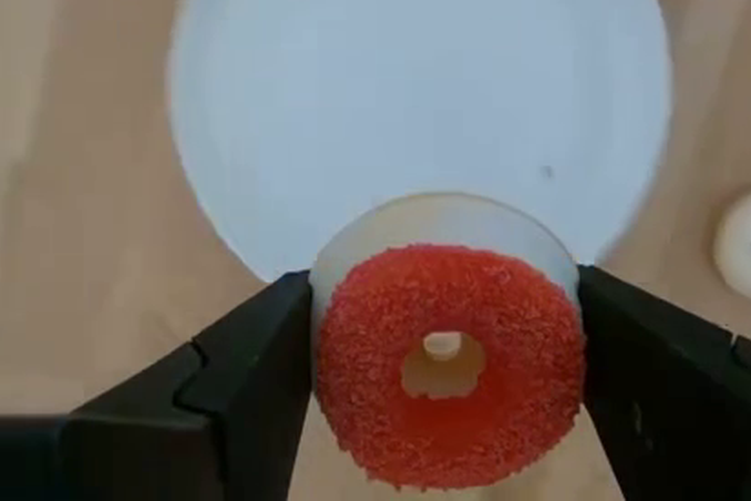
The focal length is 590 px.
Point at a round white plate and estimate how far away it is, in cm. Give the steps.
Position in the image: (418, 53)
Endpoints: (170, 69), (667, 44)
Apparent size = √((667 − 170)² + (69 − 44)²) = 498 px
Physical size ≈ 19.5 cm
Distance = focal length × physical size ÷ apparent size = 590 × 19.5 ÷ 498 = 23.1 cm
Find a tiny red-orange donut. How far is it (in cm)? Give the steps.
Position in the image: (425, 443)
Endpoints: (318, 366), (584, 366)
Apparent size = 584 − 318 = 266 px
Physical size ≈ 4.0 cm
Distance = focal length × physical size ÷ apparent size = 590 × 4.0 ÷ 266 = 8.9 cm
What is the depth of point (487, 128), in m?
0.25
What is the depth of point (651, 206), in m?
0.26
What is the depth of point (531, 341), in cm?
8.6
